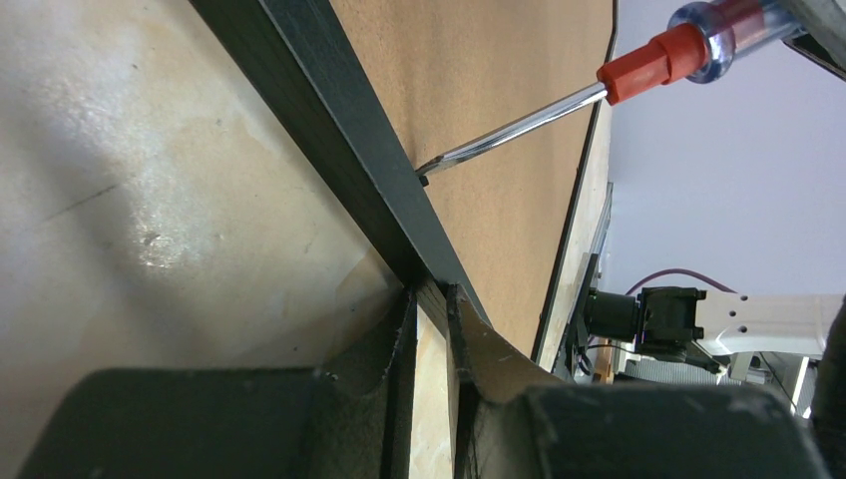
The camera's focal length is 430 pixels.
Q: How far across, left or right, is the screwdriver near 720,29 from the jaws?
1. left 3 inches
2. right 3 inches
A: 2
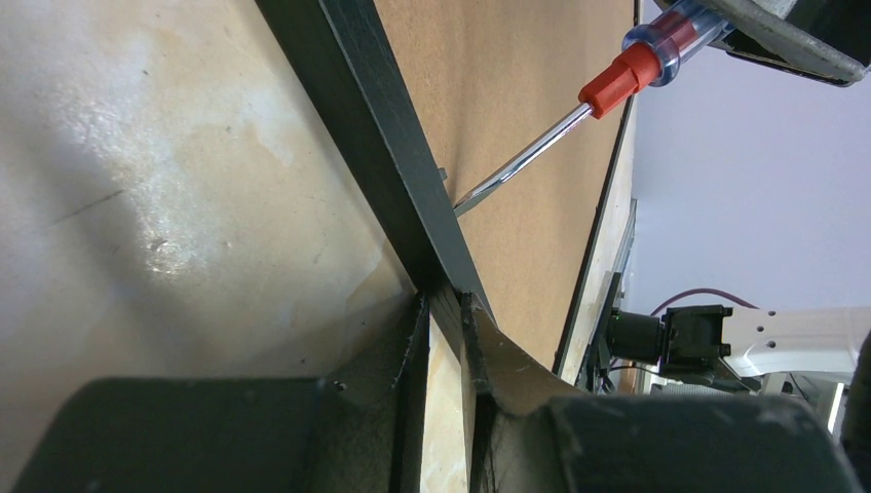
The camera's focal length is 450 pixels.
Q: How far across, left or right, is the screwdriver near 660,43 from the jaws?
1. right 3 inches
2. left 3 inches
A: 1
